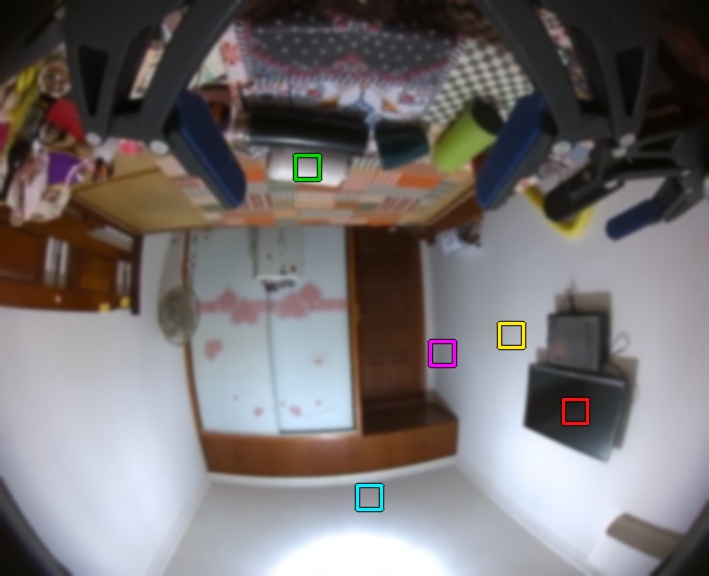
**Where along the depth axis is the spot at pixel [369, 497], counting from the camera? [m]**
1.84 meters

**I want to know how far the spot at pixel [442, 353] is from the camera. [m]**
2.84 meters

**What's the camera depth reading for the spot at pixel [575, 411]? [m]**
0.98 meters

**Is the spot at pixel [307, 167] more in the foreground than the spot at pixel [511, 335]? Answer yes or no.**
yes

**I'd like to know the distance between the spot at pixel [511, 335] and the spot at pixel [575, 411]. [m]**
0.79 meters

